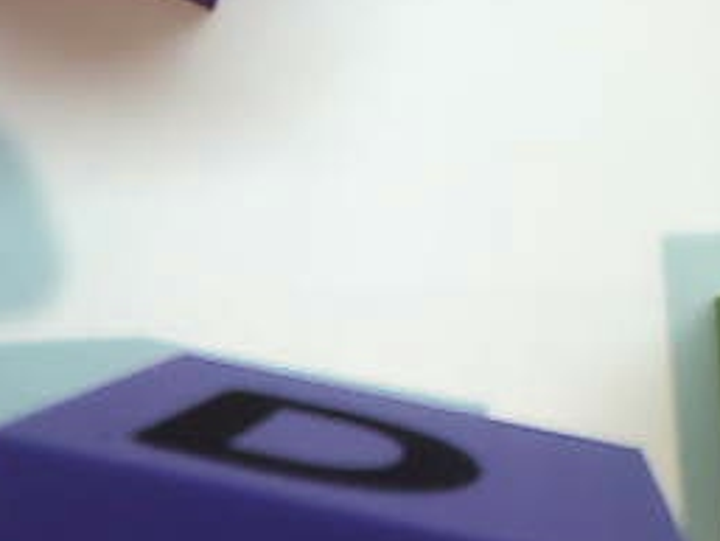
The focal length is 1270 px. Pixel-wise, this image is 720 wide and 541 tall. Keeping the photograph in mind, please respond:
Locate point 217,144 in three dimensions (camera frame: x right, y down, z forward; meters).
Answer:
(-0.018, -0.016, 0.163)

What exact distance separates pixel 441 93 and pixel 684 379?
0.166 ft

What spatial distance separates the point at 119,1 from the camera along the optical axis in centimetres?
16.3

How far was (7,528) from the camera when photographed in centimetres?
8.7

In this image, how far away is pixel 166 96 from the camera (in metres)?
0.163

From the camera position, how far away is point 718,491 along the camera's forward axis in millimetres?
169

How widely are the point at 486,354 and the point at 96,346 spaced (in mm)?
50

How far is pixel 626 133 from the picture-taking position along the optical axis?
17.4cm

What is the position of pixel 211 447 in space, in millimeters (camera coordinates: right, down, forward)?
(-11, 13, 93)

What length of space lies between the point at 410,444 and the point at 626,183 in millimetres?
78

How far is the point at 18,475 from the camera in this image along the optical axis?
87 mm

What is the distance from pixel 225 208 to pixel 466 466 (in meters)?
0.069

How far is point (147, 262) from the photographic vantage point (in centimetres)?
15.9

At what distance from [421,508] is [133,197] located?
0.085 meters

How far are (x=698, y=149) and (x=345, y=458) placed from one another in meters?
0.097

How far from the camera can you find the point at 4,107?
15.9 centimetres

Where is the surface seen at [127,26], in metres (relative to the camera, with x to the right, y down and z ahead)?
(-0.029, -0.031, 0.163)

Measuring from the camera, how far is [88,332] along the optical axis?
0.516ft
